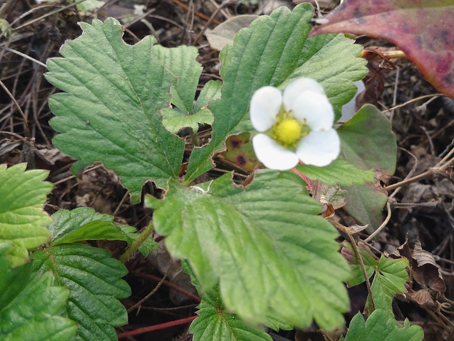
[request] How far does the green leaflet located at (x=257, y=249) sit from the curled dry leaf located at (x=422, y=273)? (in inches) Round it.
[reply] About 3 inches.
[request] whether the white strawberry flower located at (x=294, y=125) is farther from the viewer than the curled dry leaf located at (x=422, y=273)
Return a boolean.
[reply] False
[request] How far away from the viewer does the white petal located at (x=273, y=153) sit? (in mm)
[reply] About 112 millimetres.
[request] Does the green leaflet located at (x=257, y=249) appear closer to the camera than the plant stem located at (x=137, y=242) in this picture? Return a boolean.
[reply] True
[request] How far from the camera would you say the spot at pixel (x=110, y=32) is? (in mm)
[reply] About 135 millimetres.
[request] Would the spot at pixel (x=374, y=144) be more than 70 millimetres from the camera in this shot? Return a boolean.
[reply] True
